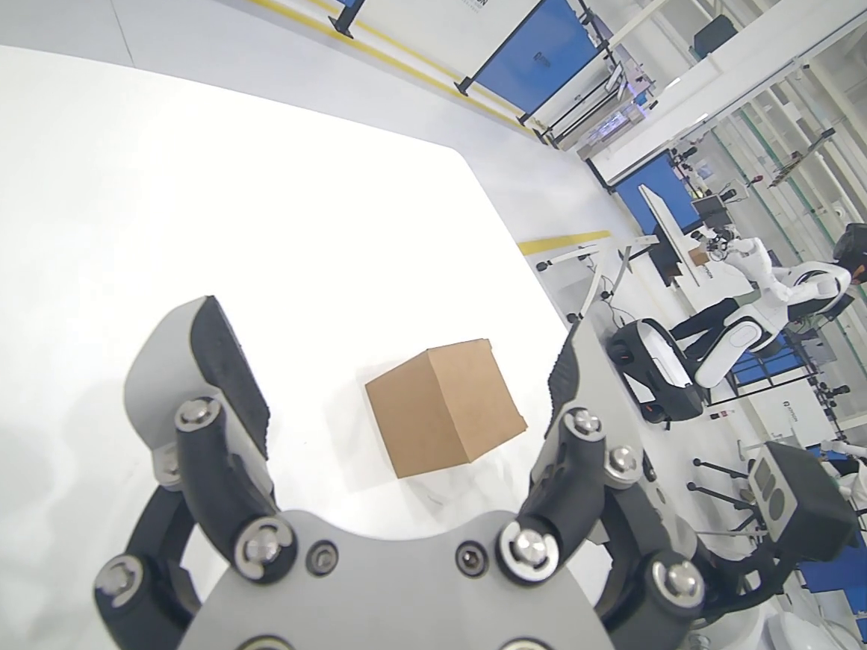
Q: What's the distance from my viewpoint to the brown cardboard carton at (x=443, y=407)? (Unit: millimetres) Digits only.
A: 247
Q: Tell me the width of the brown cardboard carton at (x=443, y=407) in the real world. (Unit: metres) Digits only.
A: 0.108
